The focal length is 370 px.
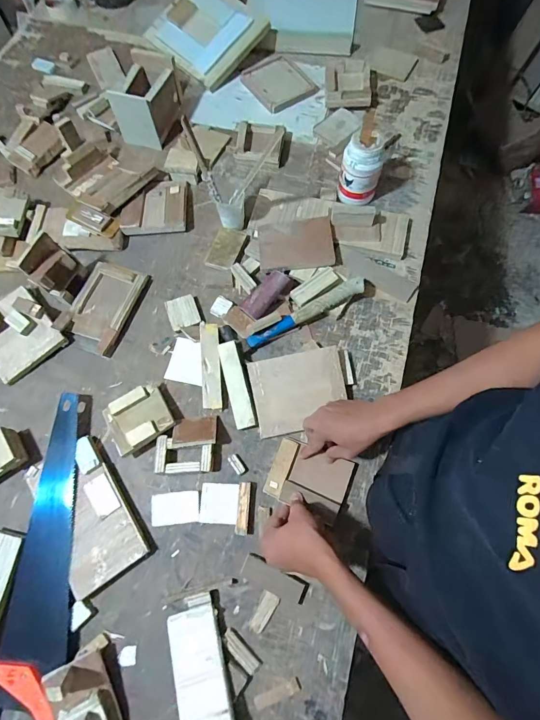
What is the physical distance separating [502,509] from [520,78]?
237.5 cm

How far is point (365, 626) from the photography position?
0.38 metres

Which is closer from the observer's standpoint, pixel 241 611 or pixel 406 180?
pixel 241 611

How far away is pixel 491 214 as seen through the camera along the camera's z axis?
1736 mm

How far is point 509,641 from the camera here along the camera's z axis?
0.770 feet

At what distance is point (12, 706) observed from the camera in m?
0.52

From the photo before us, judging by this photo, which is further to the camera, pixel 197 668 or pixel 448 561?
pixel 197 668

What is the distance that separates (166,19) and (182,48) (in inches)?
5.64

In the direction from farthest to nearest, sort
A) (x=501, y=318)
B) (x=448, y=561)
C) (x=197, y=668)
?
(x=501, y=318), (x=197, y=668), (x=448, y=561)

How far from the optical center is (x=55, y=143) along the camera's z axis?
33.95 inches

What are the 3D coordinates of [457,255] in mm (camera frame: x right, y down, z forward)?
(867, -486, 1710)

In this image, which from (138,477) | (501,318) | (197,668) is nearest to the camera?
(197,668)

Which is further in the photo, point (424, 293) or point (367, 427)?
point (424, 293)

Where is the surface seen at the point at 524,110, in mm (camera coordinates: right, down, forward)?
(1262, -1242, 1832)

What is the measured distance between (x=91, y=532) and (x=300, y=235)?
642 millimetres

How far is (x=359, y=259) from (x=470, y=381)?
0.37 m

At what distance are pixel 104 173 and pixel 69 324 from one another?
1.299 ft

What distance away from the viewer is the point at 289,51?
974 mm

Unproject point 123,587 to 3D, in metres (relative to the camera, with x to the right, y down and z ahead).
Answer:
(-0.228, 0.355, 0.580)

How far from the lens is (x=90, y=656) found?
1.732ft

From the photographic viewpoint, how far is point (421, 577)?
1.140 feet

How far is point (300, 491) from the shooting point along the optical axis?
1.948ft

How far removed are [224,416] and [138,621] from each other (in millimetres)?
333
